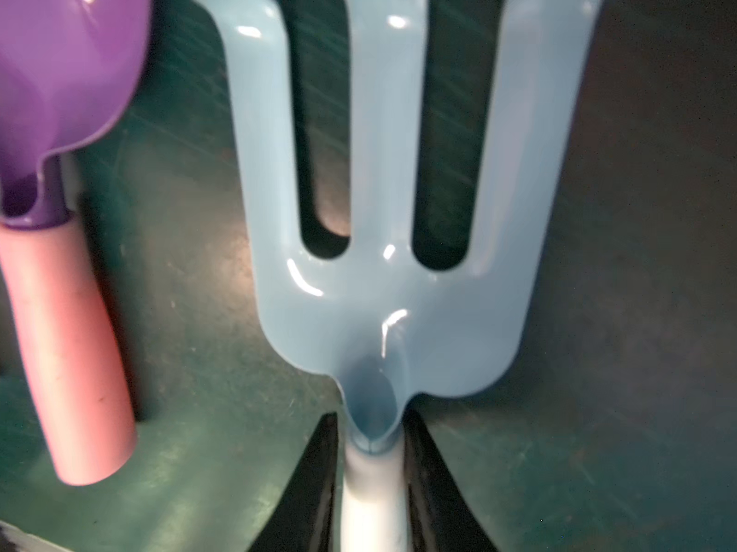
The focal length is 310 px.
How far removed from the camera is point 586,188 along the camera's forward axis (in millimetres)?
62

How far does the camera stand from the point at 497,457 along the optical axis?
0.101 metres

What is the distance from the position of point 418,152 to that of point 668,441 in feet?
0.319

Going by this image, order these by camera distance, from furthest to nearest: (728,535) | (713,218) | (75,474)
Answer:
(75,474) > (728,535) > (713,218)

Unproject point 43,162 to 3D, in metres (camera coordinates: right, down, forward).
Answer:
(-0.083, -0.027, 0.075)

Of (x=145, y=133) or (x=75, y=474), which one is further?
(x=75, y=474)

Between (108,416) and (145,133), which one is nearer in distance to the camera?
(145,133)

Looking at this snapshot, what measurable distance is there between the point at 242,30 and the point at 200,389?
0.362 feet

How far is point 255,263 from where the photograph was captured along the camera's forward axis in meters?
0.080

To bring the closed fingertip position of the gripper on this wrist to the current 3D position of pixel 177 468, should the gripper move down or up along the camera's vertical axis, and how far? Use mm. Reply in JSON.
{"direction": "down", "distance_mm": 39}

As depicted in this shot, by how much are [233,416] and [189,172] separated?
87mm

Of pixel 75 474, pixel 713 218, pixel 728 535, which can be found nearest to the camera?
pixel 713 218

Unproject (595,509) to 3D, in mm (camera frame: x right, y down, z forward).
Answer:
(72, 69, 103)

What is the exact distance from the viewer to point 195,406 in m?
0.123

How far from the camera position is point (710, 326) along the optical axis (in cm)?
7.0

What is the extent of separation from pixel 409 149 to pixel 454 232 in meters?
0.020

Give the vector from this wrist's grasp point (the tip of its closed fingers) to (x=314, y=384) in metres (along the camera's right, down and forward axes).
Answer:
(-0.016, -0.014, 0.006)

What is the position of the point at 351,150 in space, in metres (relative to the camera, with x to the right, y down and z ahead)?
(-0.004, -0.025, 0.064)

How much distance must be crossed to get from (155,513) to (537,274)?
0.228m

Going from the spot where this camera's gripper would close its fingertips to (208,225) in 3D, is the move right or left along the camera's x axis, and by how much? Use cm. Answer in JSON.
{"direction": "left", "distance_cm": 4.2}

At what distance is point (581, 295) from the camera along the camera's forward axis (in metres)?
0.072

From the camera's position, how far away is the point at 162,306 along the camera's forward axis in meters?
0.101

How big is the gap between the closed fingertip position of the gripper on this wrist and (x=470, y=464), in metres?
0.038

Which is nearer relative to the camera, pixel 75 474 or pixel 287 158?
pixel 287 158

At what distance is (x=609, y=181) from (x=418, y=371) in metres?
0.058

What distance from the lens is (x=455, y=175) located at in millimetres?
64

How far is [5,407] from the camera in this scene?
0.521 feet
